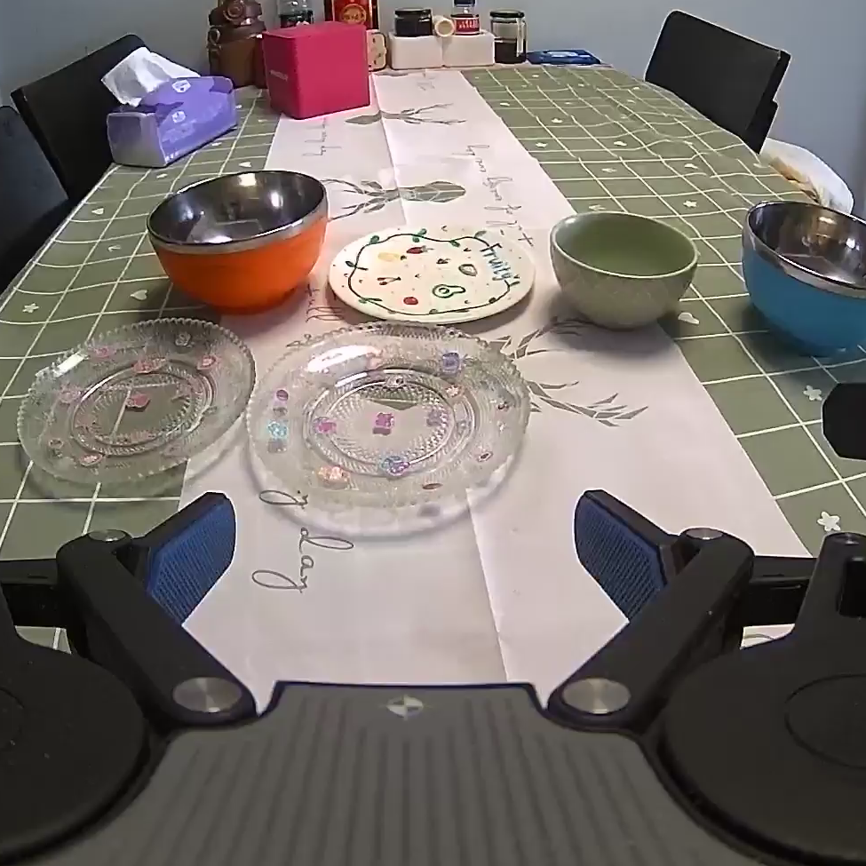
Input: Which side of the image centre has room free of the tissue pack, left or right?
Output: Right
Input: To move the tissue pack closer to the middle of the picture, which way would it have to go, left or right?
Output: Right
